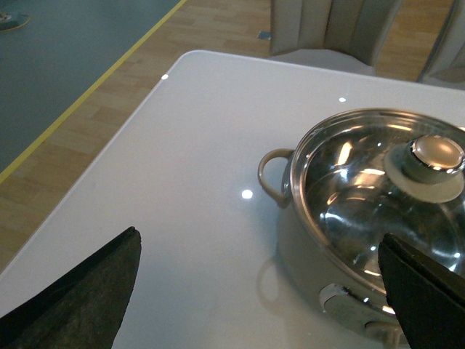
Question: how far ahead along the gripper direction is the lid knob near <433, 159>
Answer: 14.0 cm

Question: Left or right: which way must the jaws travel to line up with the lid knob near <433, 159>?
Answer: right

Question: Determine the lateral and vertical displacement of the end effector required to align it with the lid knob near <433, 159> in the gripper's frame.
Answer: right by 16.1 cm, down by 3.8 cm

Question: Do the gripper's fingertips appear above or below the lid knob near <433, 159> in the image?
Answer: below

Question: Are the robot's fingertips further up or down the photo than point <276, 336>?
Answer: up

